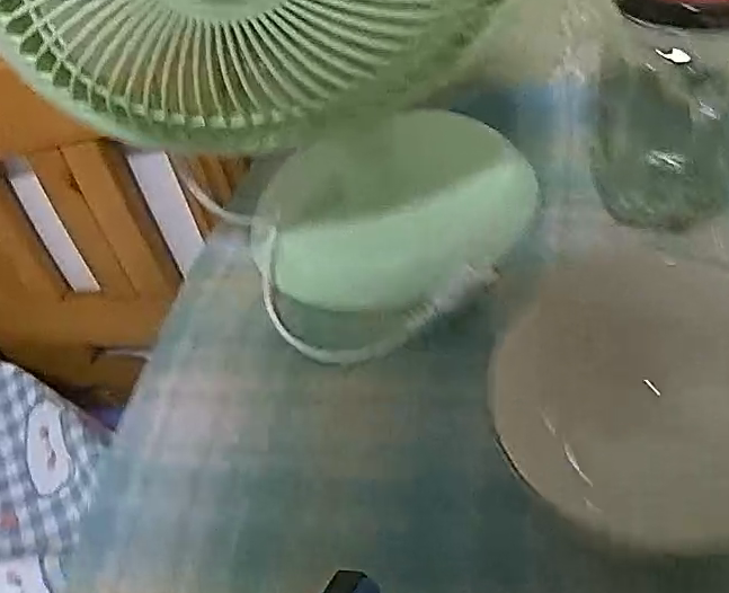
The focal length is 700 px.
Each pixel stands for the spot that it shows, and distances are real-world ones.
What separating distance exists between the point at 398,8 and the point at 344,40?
21 mm

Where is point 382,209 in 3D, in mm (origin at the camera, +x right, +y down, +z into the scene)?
(9, -49, 390)

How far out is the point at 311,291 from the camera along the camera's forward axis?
0.380m

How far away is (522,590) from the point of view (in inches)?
9.68

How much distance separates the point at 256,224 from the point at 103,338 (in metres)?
0.434

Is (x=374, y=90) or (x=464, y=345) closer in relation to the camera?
(x=374, y=90)

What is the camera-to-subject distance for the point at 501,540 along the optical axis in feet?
0.862

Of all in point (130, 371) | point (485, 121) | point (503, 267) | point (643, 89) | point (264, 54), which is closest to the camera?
point (264, 54)

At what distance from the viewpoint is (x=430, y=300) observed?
354 millimetres

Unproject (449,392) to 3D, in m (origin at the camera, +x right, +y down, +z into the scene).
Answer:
(0.039, 0.045, 0.320)

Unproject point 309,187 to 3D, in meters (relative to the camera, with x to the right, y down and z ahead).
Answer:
(-0.035, -0.066, 0.419)

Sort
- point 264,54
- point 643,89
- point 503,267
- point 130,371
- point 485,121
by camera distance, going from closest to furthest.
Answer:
point 264,54
point 643,89
point 503,267
point 485,121
point 130,371

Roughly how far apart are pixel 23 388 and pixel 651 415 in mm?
699

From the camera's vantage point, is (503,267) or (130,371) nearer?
(503,267)

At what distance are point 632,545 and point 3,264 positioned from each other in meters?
0.739

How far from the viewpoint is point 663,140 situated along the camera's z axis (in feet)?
1.040

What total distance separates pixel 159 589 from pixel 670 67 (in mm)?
334

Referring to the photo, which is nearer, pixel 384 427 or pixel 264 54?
pixel 264 54

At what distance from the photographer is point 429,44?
0.243m

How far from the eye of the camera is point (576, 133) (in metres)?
0.443

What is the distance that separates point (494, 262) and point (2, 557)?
1.781 feet

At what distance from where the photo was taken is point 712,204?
352 mm

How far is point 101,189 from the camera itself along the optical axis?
1.960ft
